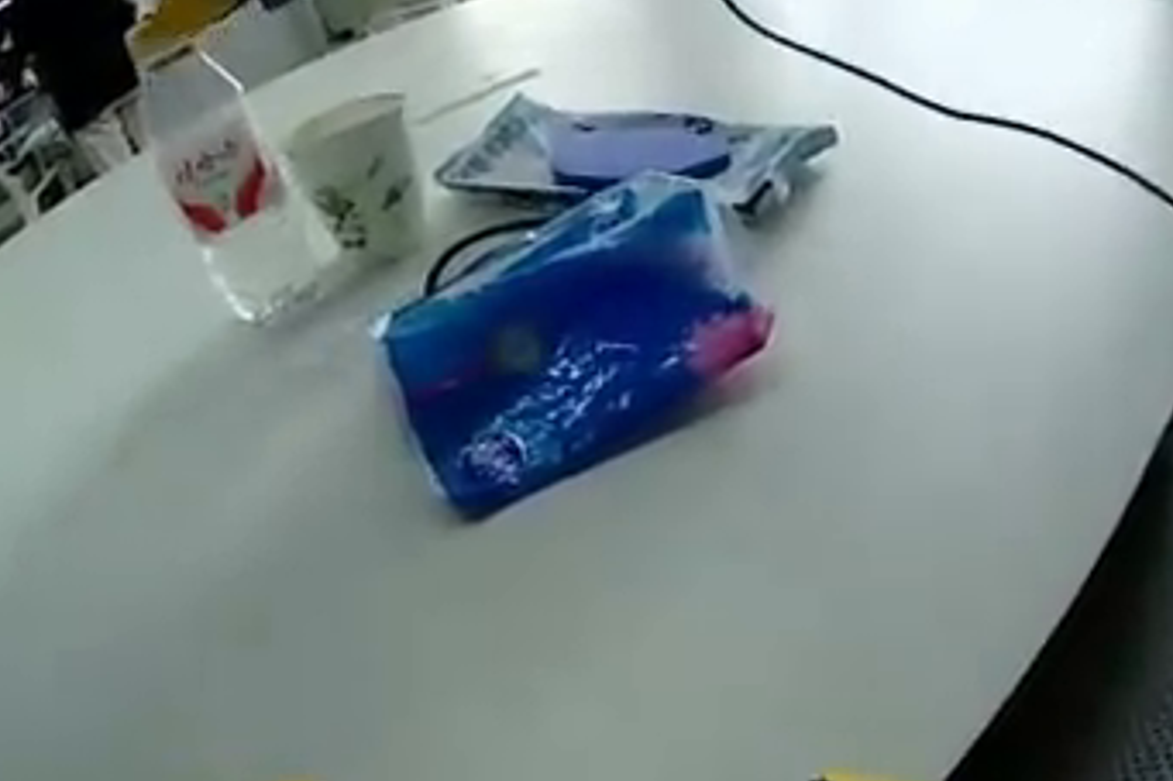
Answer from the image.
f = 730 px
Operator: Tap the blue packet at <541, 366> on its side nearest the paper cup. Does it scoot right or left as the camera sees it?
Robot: right
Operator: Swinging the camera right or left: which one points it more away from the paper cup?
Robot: right
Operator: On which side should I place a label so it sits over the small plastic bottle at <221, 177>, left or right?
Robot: left
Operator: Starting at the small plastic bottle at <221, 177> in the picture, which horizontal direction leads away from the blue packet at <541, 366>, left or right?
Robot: left
